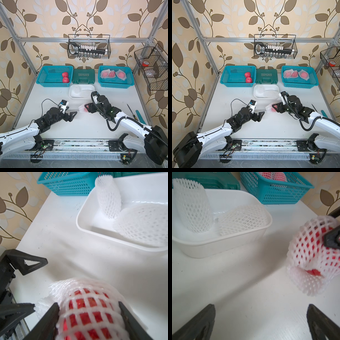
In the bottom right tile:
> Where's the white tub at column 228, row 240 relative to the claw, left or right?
Left
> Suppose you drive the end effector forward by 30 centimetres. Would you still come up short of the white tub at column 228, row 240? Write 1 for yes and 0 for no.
0
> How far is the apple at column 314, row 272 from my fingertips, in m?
0.093 metres
